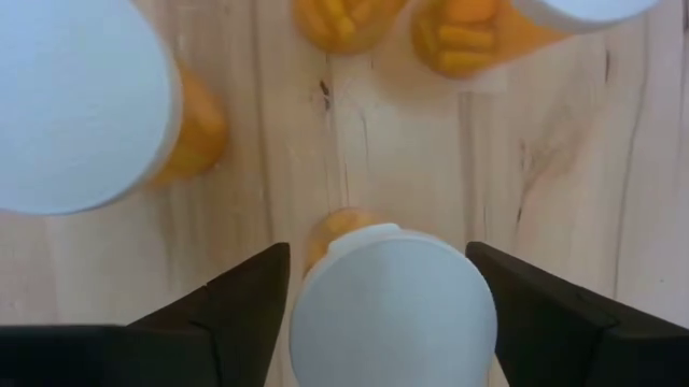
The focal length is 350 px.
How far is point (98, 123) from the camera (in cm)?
6.1
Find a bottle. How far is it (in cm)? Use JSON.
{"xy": [342, 25], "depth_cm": 11.7}
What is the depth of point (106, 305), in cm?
12.9
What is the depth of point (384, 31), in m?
0.127
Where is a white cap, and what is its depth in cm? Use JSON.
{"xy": [393, 328], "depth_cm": 7.3}
